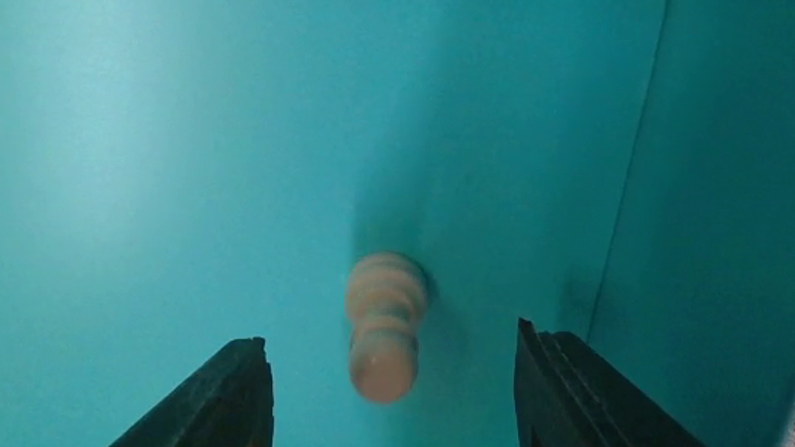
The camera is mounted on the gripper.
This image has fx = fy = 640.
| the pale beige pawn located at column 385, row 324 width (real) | 1.2 centimeters |
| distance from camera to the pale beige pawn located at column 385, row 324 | 10.4 centimeters |
